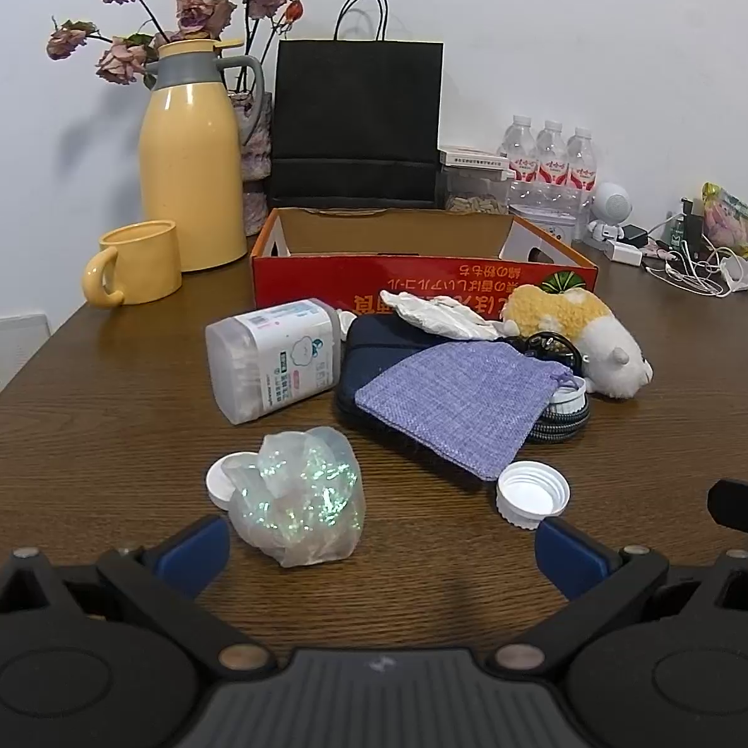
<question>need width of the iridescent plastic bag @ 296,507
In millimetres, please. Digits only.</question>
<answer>58</answer>
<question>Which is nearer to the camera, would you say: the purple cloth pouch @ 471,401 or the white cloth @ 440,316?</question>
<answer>purple cloth pouch</answer>
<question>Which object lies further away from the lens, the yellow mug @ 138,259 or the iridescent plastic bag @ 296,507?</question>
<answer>yellow mug</answer>
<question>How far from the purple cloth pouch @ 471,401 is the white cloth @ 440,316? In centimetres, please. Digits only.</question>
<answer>9.2</answer>
